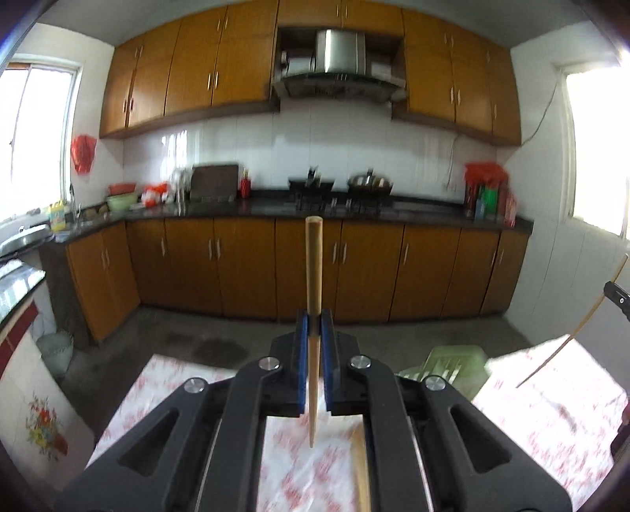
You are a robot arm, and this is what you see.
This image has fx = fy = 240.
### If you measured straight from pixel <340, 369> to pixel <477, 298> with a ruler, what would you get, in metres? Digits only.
1.916

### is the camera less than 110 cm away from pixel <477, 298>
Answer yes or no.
No.

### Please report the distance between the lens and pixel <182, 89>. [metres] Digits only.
1.226

